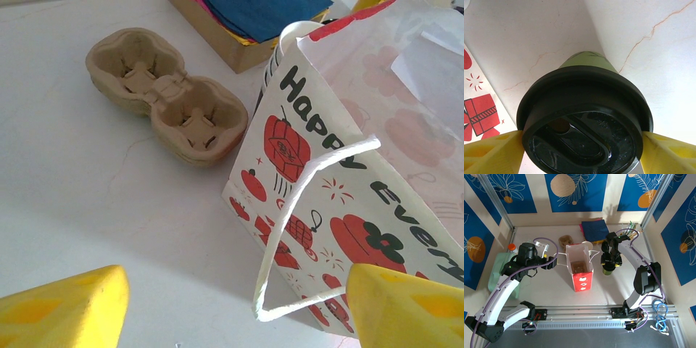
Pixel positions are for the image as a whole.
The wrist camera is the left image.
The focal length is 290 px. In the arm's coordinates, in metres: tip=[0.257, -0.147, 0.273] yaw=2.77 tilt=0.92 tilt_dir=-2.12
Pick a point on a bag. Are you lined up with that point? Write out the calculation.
Bag: pixel (348, 167)
Going straight down, the gripper lands at: (189, 303)
Offset right in the picture ≈ 0.069 m
Offset up in the picture ≈ 0.061 m
Picture right, in the arm's axes = (cos(yaw), sin(yaw)) = (cos(2.77), sin(2.77)) = (-0.932, 0.363)
Picture up, in the arm's axes = (-sin(yaw), cos(yaw)) = (-0.363, -0.932)
Move = offset right × picture right + offset up × picture up = 0.069 × (-0.932, 0.363) + 0.061 × (-0.363, -0.932) = (-0.086, -0.032) m
New position = tip + move = (0.257, -0.147) + (-0.086, -0.032) = (0.171, -0.179) m
Length of the move = √((-0.086)² + (-0.032)²) = 0.092 m
Lined up (within 0.02 m)? 0.092 ≥ 0.02, so no
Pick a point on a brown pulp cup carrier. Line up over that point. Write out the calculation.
Brown pulp cup carrier: pixel (166, 94)
Going straight down, the gripper lands at: (189, 303)
Offset right in the picture ≈ -0.043 m
Offset up in the picture ≈ 0.228 m
Picture right, in the arm's axes = (cos(yaw), sin(yaw)) = (cos(2.77), sin(2.77)) = (-0.932, 0.363)
Picture up, in the arm's axes = (-sin(yaw), cos(yaw)) = (-0.363, -0.932)
Move = offset right × picture right + offset up × picture up = -0.043 × (-0.932, 0.363) + 0.228 × (-0.363, -0.932) = (-0.043, -0.228) m
New position = tip + move = (0.257, -0.147) + (-0.043, -0.228) = (0.214, -0.375) m
Length of the move = √((-0.043)² + (-0.228)²) = 0.232 m
Lined up before the move (within 0.02 m)? 0.232 ≥ 0.02, so no
